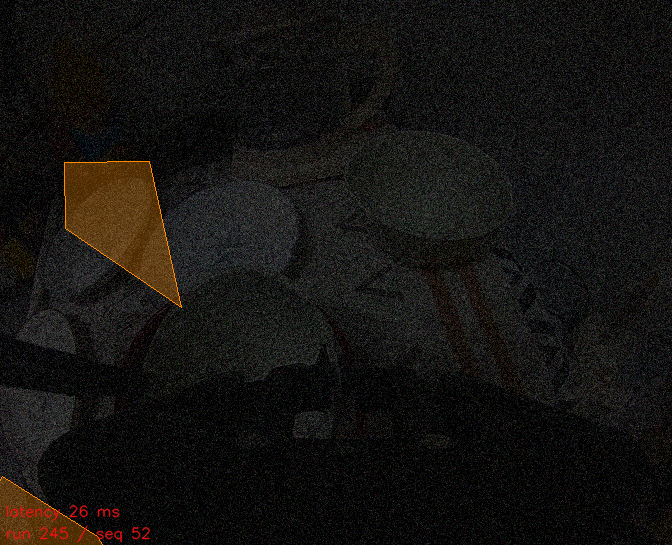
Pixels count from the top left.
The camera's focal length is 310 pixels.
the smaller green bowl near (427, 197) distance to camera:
319 millimeters
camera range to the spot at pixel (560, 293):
765 millimeters
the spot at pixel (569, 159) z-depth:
658 millimeters
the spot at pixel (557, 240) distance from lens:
787 millimeters
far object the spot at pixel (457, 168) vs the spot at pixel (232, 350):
the spot at pixel (457, 168)
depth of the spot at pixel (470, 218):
289 millimeters
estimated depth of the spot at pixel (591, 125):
532 millimeters
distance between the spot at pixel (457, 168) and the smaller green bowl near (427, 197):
46 millimeters
